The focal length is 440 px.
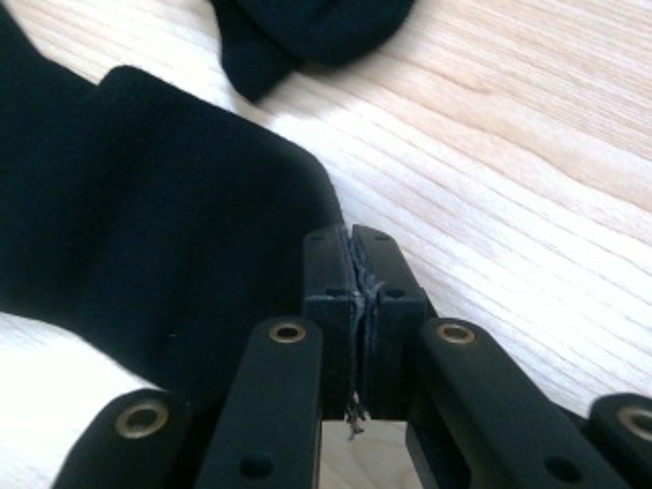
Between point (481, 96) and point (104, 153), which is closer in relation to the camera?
point (104, 153)

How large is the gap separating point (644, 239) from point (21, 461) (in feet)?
0.671

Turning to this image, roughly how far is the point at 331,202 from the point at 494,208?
0.056 metres

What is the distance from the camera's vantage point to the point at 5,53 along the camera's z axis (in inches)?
6.38

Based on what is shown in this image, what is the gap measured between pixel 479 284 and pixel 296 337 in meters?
0.089

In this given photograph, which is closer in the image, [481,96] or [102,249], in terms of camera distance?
[102,249]

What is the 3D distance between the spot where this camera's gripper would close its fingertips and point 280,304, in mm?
21

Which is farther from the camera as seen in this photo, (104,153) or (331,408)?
(104,153)

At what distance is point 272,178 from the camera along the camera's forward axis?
142 mm

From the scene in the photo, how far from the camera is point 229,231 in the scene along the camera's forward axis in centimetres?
13.6

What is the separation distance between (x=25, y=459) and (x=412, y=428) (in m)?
0.115

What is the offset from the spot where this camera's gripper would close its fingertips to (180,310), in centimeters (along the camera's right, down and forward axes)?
(-4.4, 1.3, 1.2)

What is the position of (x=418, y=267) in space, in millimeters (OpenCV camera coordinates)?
(30, 8, 144)

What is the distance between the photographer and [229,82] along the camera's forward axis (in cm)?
16.4

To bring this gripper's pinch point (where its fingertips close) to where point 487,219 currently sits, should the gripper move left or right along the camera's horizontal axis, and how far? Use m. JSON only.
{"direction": "right", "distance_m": 0.051}

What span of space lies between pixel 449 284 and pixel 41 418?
5.13 inches

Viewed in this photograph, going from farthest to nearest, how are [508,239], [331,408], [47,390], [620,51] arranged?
[620,51] → [508,239] → [47,390] → [331,408]

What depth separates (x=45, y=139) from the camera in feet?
0.483

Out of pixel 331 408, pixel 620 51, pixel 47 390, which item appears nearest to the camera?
pixel 331 408

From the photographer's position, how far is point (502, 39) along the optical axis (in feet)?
0.574

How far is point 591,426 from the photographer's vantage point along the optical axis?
0.193 ft

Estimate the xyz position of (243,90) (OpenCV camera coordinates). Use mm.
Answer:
(-30, -55, 158)

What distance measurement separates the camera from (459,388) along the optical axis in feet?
0.200

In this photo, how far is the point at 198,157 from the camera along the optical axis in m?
0.145

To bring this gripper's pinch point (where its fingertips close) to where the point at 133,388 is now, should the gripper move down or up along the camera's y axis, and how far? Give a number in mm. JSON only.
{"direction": "down", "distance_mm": 32}

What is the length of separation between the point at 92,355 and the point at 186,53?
115mm

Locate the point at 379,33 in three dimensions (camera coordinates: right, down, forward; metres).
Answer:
(0.019, -0.074, 0.156)
